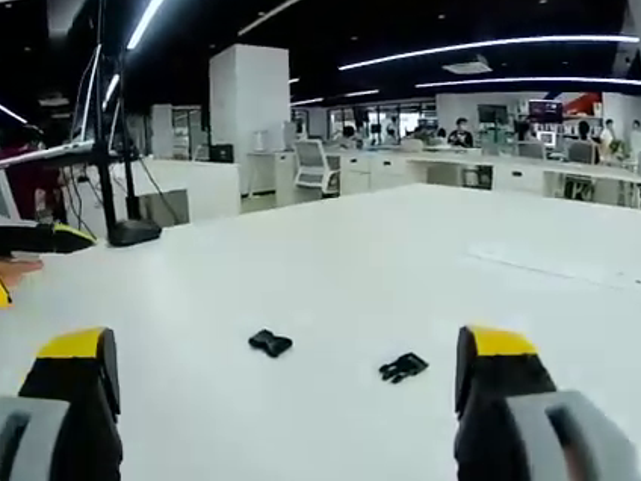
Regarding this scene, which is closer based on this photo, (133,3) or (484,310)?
(484,310)

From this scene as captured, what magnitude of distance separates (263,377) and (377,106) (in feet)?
18.201

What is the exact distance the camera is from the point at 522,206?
667 mm

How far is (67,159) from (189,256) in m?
0.502

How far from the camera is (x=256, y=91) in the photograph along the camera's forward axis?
472.9 centimetres

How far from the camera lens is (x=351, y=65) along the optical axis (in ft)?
16.051

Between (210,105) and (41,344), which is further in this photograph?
(210,105)

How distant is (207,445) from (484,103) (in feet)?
20.211

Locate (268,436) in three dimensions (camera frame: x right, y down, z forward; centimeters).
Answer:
(-2.6, 11.3, 15.6)

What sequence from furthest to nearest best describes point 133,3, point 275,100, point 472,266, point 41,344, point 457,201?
point 275,100
point 133,3
point 457,201
point 472,266
point 41,344

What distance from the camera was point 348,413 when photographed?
0.174 metres

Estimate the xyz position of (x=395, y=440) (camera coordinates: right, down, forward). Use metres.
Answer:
(0.044, 0.114, 0.150)

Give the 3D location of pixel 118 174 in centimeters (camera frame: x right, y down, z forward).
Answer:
(-127.3, -38.5, 169.1)

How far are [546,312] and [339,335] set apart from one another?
204 mm

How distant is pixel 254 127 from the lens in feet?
15.759

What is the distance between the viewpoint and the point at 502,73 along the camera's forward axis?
457.6 centimetres

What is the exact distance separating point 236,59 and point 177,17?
1.316 metres

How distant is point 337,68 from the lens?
4.974 m

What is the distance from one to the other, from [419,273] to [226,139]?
5111 millimetres

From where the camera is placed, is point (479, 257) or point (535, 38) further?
point (535, 38)

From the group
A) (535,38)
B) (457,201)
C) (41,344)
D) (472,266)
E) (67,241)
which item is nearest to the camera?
(41,344)

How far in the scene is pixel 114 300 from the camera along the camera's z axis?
0.965 ft

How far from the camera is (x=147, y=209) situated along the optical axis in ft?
6.476
